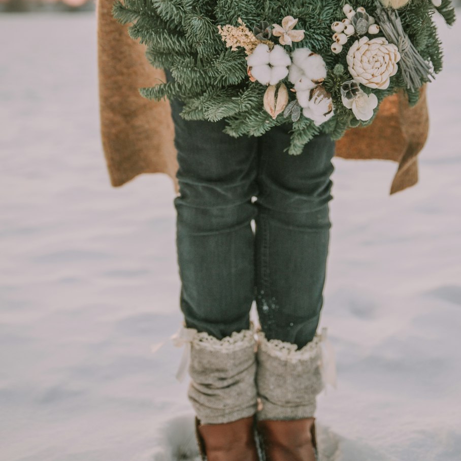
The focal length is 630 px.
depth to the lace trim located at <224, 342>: 0.97 meters
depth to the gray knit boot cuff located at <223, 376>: 0.97 meters
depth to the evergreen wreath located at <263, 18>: 0.82 meters
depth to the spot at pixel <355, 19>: 0.81 meters
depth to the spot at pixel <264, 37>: 0.81 meters
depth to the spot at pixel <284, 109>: 0.82 meters
